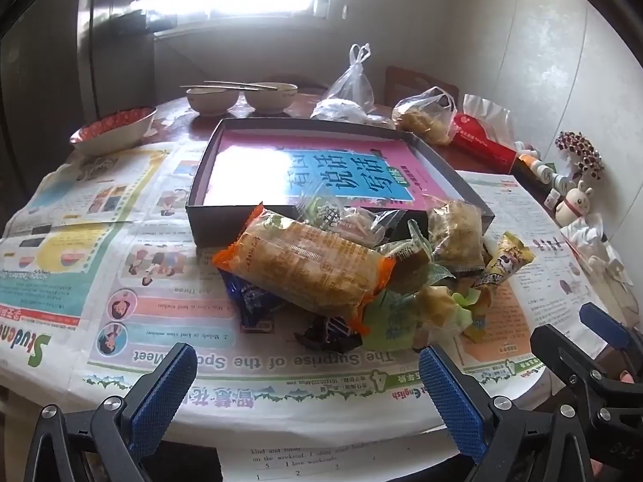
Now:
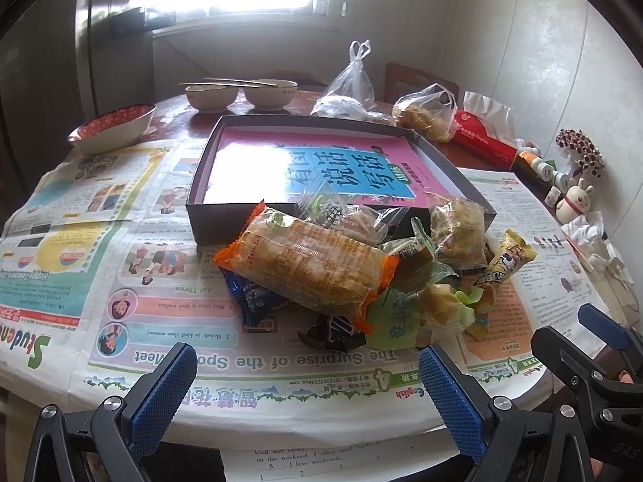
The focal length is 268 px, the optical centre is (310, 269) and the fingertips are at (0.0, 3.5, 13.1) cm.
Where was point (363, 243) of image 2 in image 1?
[360, 245]
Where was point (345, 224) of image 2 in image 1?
[342, 226]
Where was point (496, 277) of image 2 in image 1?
[493, 279]
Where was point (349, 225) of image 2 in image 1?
[346, 227]
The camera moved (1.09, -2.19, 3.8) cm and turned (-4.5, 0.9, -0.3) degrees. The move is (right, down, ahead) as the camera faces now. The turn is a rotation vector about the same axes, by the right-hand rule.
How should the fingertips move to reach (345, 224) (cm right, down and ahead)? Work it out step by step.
Same point in image 1: (342, 226)
Lens distortion: small
With the camera's turn undone = (342, 226) rotated by (4.5, -0.9, 0.3) degrees = (338, 204)
Parallax in y = 204 - 224 = -20 px
Pixels from centre = 204 - 269 = -65 px
Depth = (focal length * move down - pixels from centre * move ahead) / parallax = (268 * (-2.19) - (-65) * 3.8) / (-20) = (-586.92 - (-247)) / (-20) = -339.92 / (-20) = 17.0 cm
Right of the camera = (x - centre x) * depth / focal length = (345 - 310) * 17.0 / 268 = 2.2 cm
Down from the camera = (y - centre y) * depth / focal length = (224 - 269) * 17.0 / 268 = -2.9 cm
From the fingertips = (right, down, depth) - fingertips = (2.2, -2.9, 17.0) - (0.0, 3.5, 13.1) = (2.2, -6.4, 3.9) cm
Between the fingers? no
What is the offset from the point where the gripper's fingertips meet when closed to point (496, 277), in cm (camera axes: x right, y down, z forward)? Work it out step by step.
Same point in image 1: (493, 279)
Lens distortion: too large to triangulate
Estimated depth: about 17.7 cm
Right of the camera: about 14.8 cm
Down from the camera: about 0.7 cm
From the fingertips = (right, down, depth) - fingertips = (14.8, 0.7, 17.7) - (0.0, 3.5, 13.1) = (14.8, -2.8, 4.6) cm
Between the fingers? no
